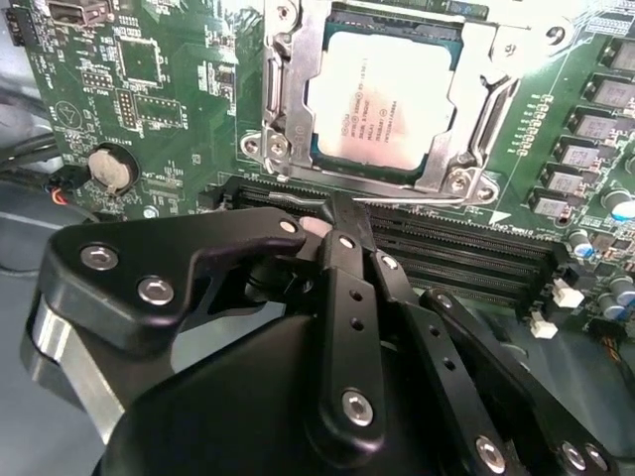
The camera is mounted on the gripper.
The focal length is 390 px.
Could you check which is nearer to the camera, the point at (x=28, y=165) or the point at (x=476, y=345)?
point at (x=476, y=345)
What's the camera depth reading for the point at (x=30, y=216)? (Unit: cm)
21.2
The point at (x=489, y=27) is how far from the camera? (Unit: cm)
11.5
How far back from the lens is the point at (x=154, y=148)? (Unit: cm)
17.4
